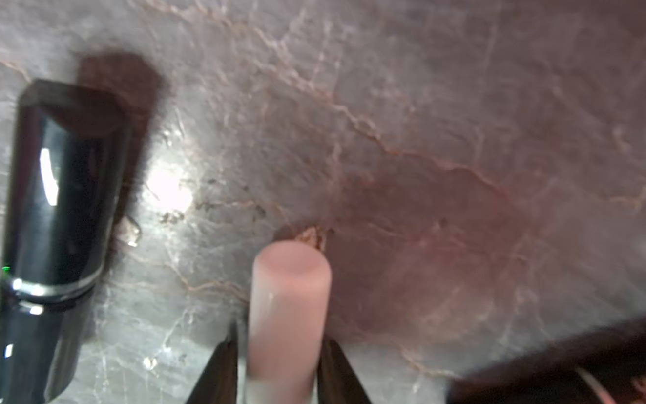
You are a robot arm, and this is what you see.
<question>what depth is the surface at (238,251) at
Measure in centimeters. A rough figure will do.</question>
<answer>It's 9 cm away.</answer>
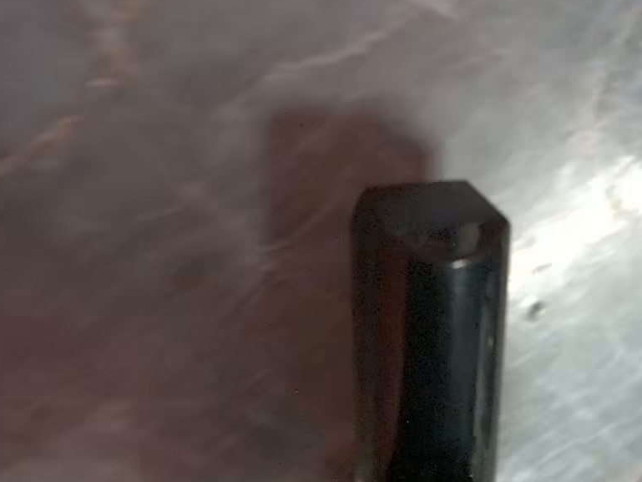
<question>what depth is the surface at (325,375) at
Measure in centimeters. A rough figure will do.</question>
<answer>It's 10 cm away.</answer>
